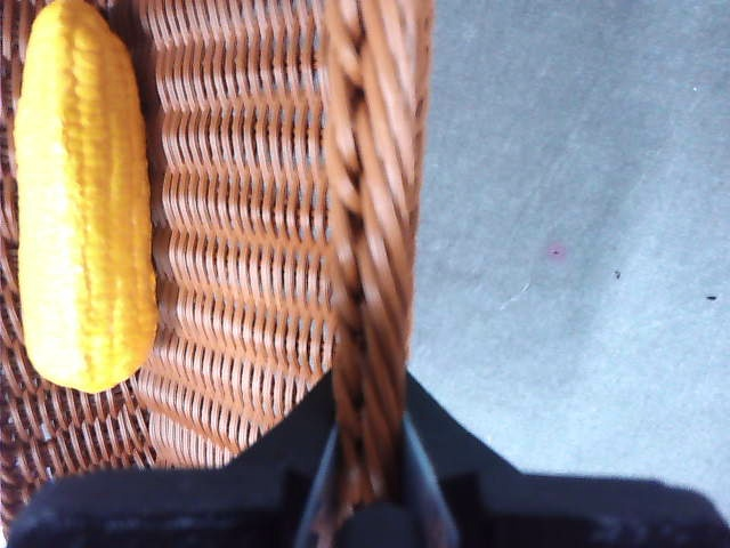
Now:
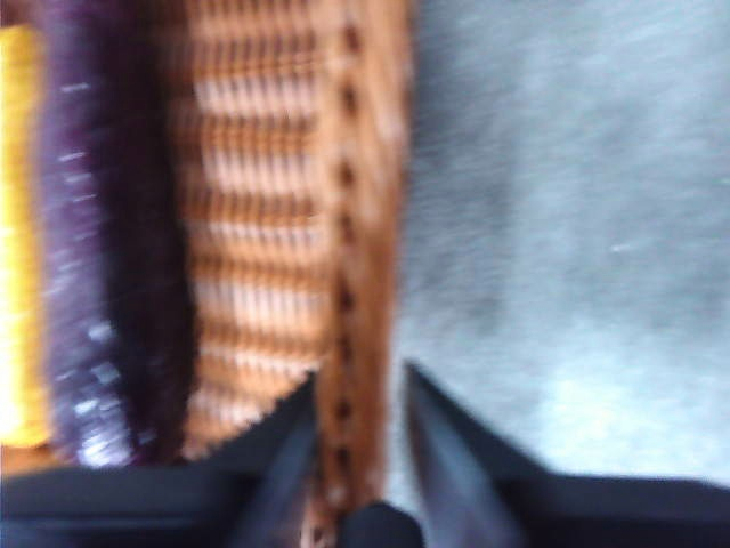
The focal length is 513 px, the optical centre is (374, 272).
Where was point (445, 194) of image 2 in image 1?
[624, 54]
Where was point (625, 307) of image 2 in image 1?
[693, 119]
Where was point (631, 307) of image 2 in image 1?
[695, 119]
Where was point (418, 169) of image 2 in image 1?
[613, 39]
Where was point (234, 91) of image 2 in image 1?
out of view
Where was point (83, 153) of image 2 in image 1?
out of view
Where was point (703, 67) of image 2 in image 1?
out of view
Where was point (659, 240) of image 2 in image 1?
[712, 91]
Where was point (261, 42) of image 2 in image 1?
out of view
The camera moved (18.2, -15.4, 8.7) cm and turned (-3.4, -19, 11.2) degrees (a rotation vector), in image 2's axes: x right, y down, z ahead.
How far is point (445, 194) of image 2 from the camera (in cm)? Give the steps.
In image 1: (624, 54)
Lens distortion: small
Without the rotation = (624, 54) rotated by (3.4, 19, -11.2) degrees = (828, -123)
Parallax in x = 828 - 445 = 383 px
Pixels from centre = 828 - 374 = 454 px
Depth = (focal length · move right - pixels from centre · move ahead) / parallax = (513 · 18.2 - 454 · 8.7) / 383 = (9336.6 - 3949.8) / 383 = 5386.8 / 383 = 14.1 cm
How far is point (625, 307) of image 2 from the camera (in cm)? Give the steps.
In image 1: (693, 119)
Lens distortion: small
Without the rotation = (693, 119) rotated by (3.4, 19, -11.2) degrees = (959, -75)
Parallax in y = -75 - 307 = -382 px
Pixels from centre = -75 - 272 = -347 px
Depth = (focal length · move down - pixels from centre · move ahead) / parallax = (513 · (-15.4) - (-347) · 8.7) / (-382) = (-7900.2 - (-3018.9)) / (-382) = -4881.3 / (-382) = 12.8 cm
